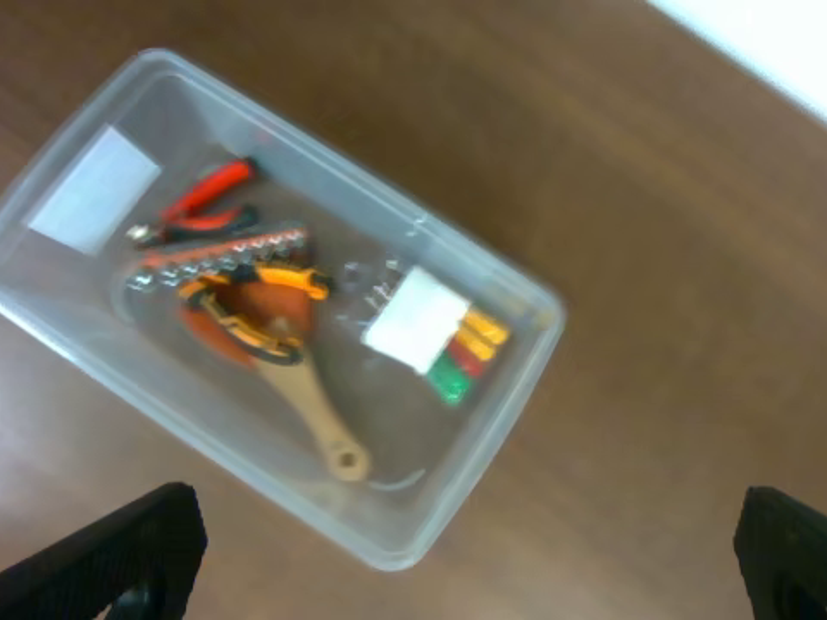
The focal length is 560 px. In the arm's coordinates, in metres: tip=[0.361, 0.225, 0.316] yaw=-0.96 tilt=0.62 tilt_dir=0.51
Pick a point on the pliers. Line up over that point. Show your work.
Pliers: at (183, 224)
Where the gripper would land: (434, 439)
Offset right in the picture ≈ -0.187 m
Offset up in the picture ≈ 0.154 m
Picture right, in the arm's axes = (cos(yaw), sin(yaw)) = (cos(-0.96), sin(-0.96)) = (0.574, -0.819)
Picture up, in the arm's axes = (-sin(yaw), cos(yaw)) = (0.819, 0.574)
Move = offset right × picture right + offset up × picture up = -0.187 × (0.574, -0.819) + 0.154 × (0.819, 0.574) = (0.019, 0.242) m
New position = tip + move = (0.361, 0.225) + (0.019, 0.242) = (0.380, 0.467) m
Distance to move = √(0.019² + 0.242²) = 0.243 m
Lined up before moving (within 0.02 m)? 0.243 ≥ 0.02, so no
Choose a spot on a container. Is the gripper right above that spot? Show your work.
Container: at (164, 123)
Where the gripper would land: (434, 439)
Offset right in the picture ≈ -0.195 m
Offset up in the picture ≈ 0.218 m
Picture right, in the arm's axes = (cos(yaw), sin(yaw)) = (cos(-0.96), sin(-0.96)) = (0.574, -0.819)
Picture up, in the arm's axes = (-sin(yaw), cos(yaw)) = (0.819, 0.574)
Move = offset right × picture right + offset up × picture up = -0.195 × (0.574, -0.819) + 0.218 × (0.819, 0.574) = (0.067, 0.285) m
New position = tip + move = (0.361, 0.225) + (0.067, 0.285) = (0.428, 0.510) m
Distance to move = √(0.067² + 0.285²) = 0.293 m
Lined up (within 0.02 m)? 0.293 ≥ 0.02, so no
